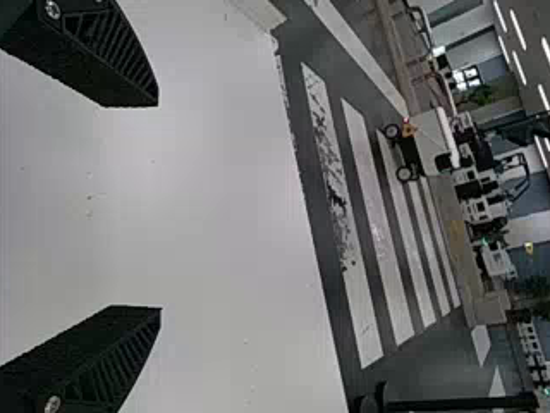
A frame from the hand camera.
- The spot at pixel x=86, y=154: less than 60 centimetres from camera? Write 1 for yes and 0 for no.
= 1
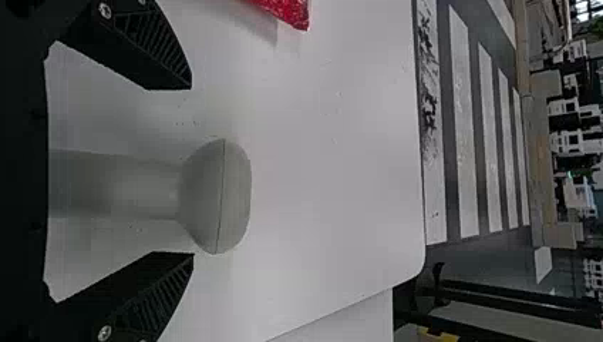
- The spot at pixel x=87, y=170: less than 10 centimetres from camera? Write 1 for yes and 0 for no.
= 0
